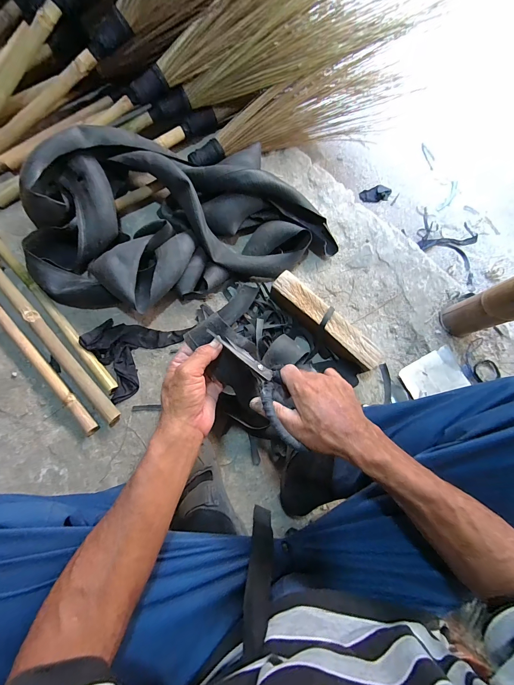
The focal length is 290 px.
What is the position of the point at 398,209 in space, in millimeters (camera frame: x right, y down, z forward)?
(624, -586, 1268)

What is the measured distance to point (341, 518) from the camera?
0.399 metres

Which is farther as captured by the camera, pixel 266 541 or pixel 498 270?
pixel 498 270

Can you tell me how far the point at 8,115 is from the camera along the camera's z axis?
32.20 inches

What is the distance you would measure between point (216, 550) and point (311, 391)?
0.242 m

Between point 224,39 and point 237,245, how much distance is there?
52.8cm

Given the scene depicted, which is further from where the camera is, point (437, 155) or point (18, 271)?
point (437, 155)

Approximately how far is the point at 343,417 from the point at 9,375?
759 mm

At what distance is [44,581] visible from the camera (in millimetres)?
276

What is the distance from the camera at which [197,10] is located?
2.430 feet

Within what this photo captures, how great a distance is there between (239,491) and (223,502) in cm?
6.4

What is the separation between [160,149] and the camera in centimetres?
79.0

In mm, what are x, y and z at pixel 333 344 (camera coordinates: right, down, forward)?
(181, 4, 678)

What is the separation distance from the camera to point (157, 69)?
77.0cm

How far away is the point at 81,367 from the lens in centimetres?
66.9

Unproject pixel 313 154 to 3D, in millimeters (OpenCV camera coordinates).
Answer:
(220, -729, 1115)

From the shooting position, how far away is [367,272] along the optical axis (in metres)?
0.797

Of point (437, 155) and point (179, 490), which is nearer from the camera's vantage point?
point (179, 490)

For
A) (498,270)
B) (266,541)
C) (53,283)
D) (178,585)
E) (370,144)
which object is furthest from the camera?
(370,144)

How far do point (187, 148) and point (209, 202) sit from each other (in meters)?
0.276

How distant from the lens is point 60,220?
0.744 m

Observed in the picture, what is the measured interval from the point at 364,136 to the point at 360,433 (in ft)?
5.040

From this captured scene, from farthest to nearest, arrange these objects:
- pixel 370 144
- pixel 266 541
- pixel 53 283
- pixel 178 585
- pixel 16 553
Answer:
pixel 370 144
pixel 53 283
pixel 266 541
pixel 178 585
pixel 16 553
